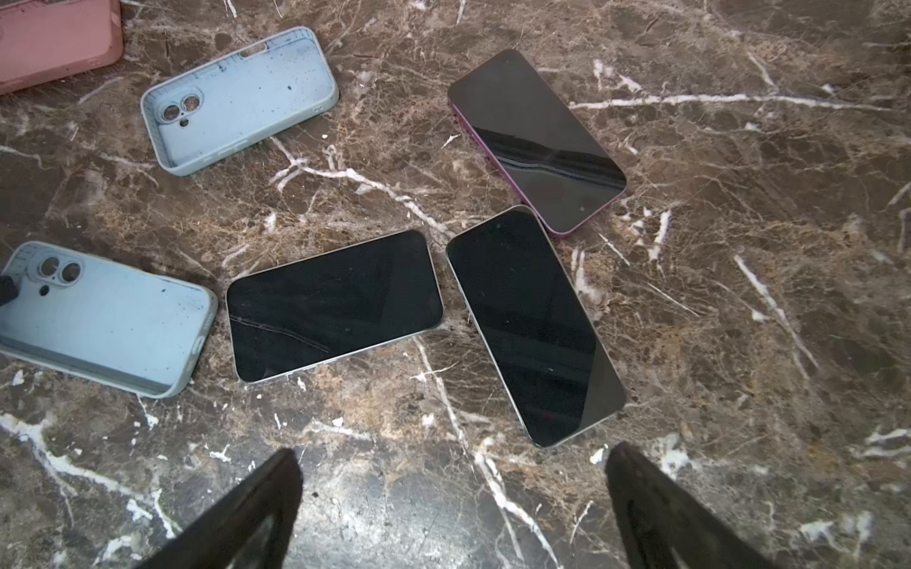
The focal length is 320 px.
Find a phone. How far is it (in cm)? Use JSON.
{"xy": [564, 176], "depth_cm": 23.4}
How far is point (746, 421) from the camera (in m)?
0.208
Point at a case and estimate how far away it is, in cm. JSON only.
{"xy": [251, 93], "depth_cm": 26.4}
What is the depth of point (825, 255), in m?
0.226
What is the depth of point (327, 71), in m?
0.266
